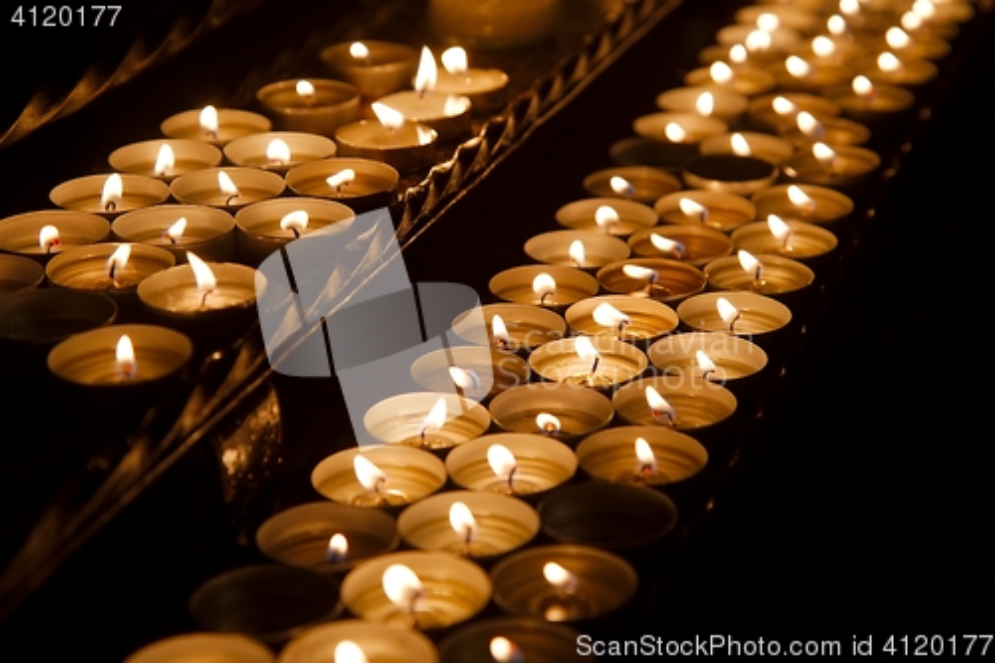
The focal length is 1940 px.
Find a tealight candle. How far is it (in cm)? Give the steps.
Pixel: (416, 590)
Edge pixels: (343, 590), (490, 590)
Size in the image = 490 − 343 = 147 px
Physical size ≈ 3.9 cm
Depth = focal length × physical size / size in the image = 1940 × 3.9 / 147 = 51.5 cm
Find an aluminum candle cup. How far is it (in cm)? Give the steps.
Pixel: (265, 602)
Edge pixels: (190, 604), (339, 600)
Size in the image = √((339 − 190)² + (604 − 600)²) = 149 px
Physical size ≈ 3.9 cm
Depth = focal length × physical size / size in the image = 1940 × 3.9 / 149 = 50.8 cm
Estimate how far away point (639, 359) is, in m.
0.612
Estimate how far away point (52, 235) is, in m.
0.591
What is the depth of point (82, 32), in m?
0.609
